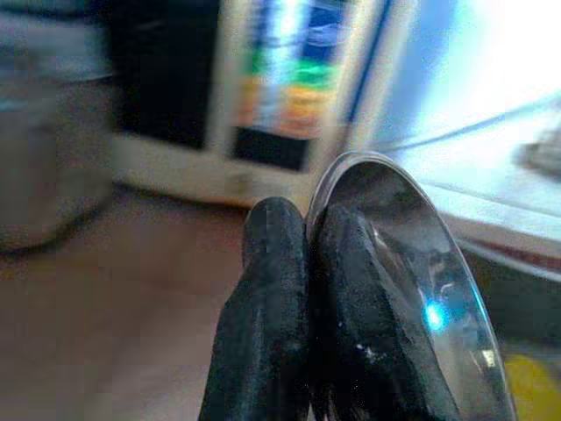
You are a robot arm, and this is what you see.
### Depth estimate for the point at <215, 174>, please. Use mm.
306

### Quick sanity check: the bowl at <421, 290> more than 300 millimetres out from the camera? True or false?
false

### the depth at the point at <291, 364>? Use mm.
53

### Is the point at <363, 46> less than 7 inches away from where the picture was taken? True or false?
false

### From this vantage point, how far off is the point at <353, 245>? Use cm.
7.4

